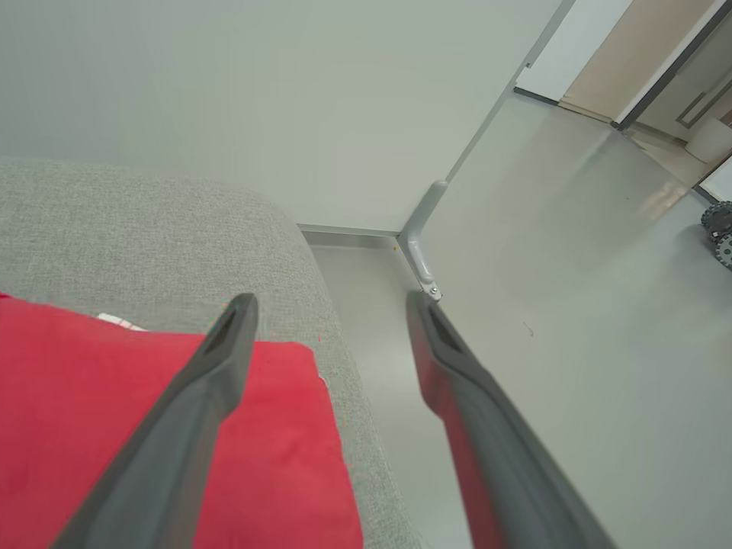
In this image, the depth of the spot at column 250, row 402 is roughly 18 centimetres.
Seen from the camera, the garment at column 37, row 427 lies at a depth of 13 centimetres.
The estimated depth of the spot at column 434, row 143 from the camera is 80 centimetres.
The spot at column 329, row 457 is at a depth of 19 centimetres.
The camera sees the spot at column 226, row 343 at a depth of 9 centimetres.
Between the spot at column 293, row 424 and the spot at column 41, row 46, the more distant from the lens is the spot at column 41, row 46.
The spot at column 226, row 343 and the garment at column 37, row 427 sit about 11 centimetres from each other.
